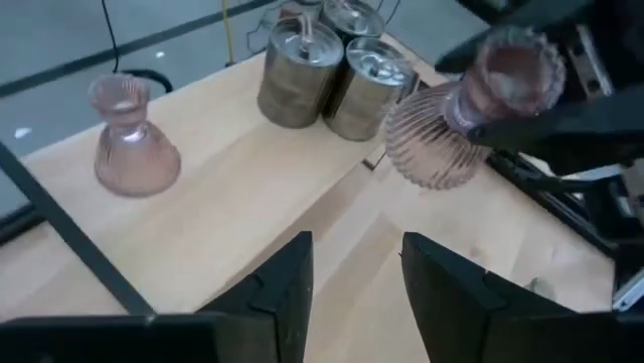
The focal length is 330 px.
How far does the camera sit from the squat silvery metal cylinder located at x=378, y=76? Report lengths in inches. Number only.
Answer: 13.1
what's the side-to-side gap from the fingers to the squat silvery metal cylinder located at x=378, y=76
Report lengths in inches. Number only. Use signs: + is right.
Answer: 1.7
